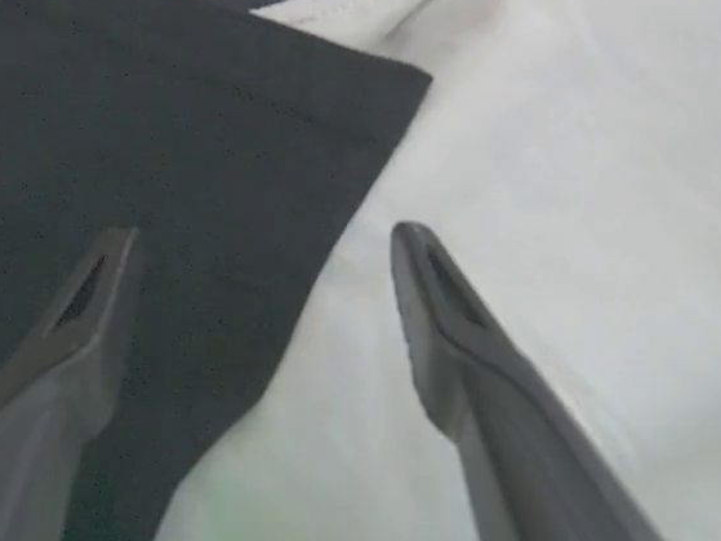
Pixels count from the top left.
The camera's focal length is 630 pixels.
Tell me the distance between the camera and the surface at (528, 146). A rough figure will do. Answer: Roughly 154 millimetres.
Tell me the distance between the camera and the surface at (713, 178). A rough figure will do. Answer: Roughly 160 millimetres.
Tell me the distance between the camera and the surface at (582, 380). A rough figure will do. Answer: Roughly 140 millimetres.
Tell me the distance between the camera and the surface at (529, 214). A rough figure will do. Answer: Roughly 151 millimetres.
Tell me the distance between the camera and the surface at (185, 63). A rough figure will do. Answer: Roughly 146 millimetres.
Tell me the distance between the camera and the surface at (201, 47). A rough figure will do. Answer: Roughly 148 millimetres.
